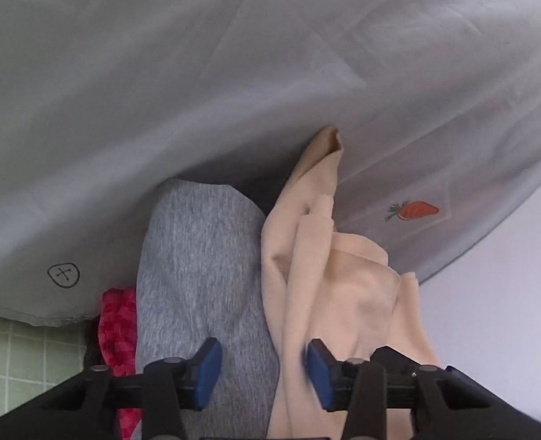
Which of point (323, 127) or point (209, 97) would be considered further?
point (323, 127)

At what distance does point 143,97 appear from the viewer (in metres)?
0.14

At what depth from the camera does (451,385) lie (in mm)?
78

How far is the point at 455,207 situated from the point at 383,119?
143 mm

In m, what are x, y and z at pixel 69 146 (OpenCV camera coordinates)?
(-0.100, -0.040, 0.145)

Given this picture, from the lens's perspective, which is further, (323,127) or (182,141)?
(323,127)

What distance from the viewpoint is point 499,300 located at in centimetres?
24.9

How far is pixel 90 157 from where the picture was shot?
154 millimetres

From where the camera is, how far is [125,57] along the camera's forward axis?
0.13 meters

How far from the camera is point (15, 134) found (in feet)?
0.42

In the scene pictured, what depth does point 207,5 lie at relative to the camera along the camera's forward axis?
12.3 cm

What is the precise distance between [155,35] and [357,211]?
20.0 centimetres

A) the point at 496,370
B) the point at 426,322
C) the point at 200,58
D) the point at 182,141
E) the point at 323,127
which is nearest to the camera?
the point at 200,58

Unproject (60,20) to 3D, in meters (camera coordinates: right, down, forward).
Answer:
(-0.087, -0.090, 0.104)

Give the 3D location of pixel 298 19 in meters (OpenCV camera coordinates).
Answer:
(0.013, -0.095, 0.137)

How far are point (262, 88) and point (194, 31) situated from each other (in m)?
0.05

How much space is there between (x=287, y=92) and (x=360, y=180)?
10.2 cm

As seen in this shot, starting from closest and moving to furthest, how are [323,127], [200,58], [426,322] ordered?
[200,58] → [323,127] → [426,322]

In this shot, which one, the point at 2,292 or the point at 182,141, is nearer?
the point at 182,141

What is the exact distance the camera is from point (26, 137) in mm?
132

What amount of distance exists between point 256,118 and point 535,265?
269mm

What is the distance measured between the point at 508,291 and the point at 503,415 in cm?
25.0

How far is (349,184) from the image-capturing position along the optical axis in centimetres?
24.3
